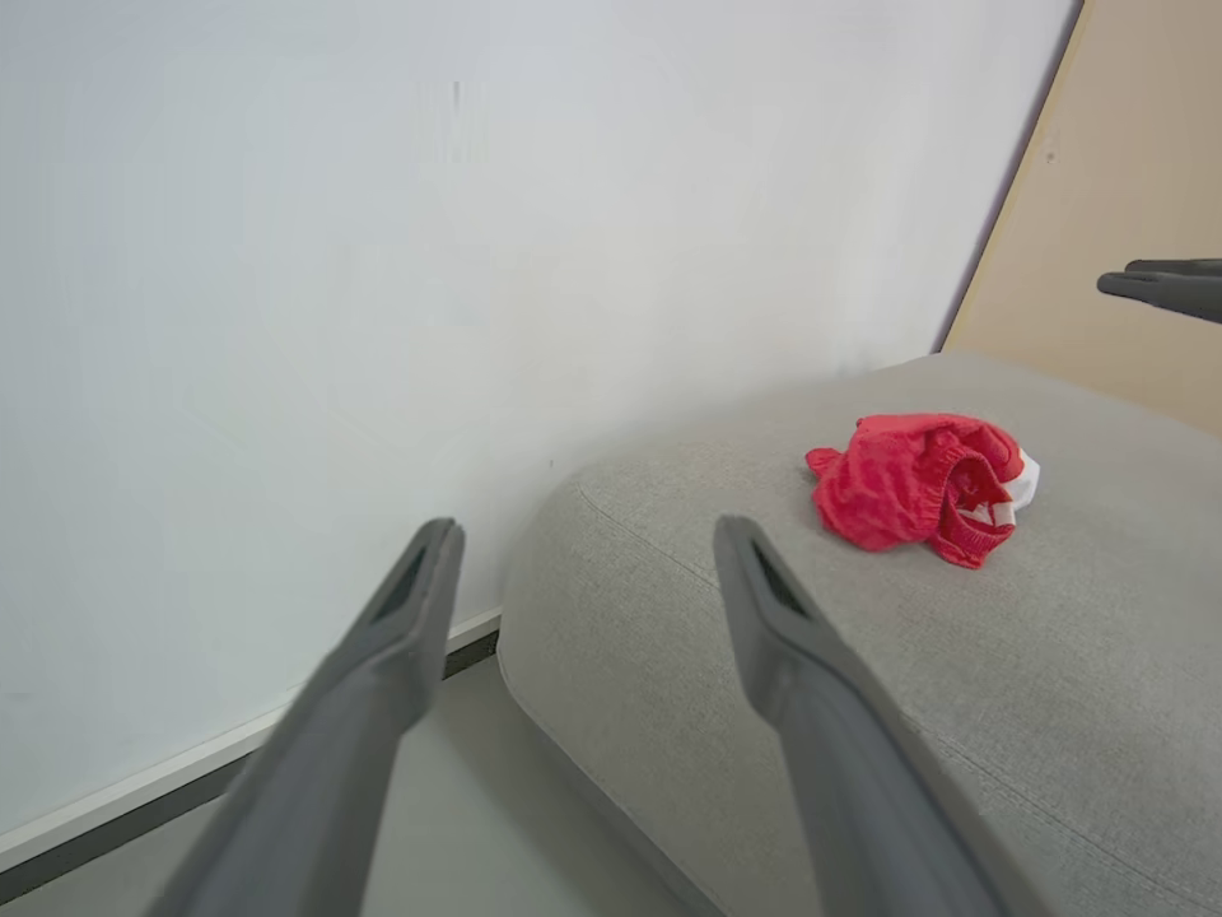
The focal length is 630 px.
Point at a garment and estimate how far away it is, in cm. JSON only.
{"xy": [914, 484], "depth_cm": 42.8}
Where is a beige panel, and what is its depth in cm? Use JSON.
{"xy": [1183, 154], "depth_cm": 94.4}
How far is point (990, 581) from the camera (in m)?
0.421
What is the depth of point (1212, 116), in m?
0.897
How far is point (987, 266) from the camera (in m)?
1.274
